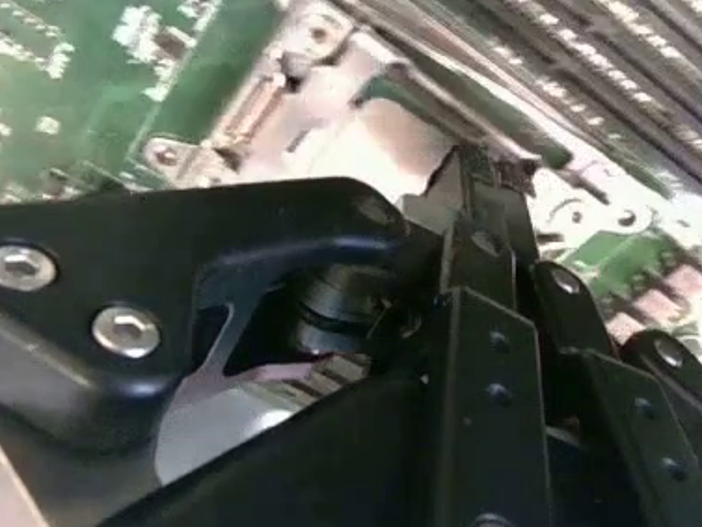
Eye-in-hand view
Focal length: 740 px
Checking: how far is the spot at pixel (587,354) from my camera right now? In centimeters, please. Approximately 9.7 cm.
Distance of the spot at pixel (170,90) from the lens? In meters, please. It's 0.166 m away.
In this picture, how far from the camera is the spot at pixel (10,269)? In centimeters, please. 7.4 cm, roughly.
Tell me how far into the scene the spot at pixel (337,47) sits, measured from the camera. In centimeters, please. 14.7 cm from the camera.
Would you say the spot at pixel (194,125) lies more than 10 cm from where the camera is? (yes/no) yes
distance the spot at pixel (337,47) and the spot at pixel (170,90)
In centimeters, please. Estimated: 4.2 cm.
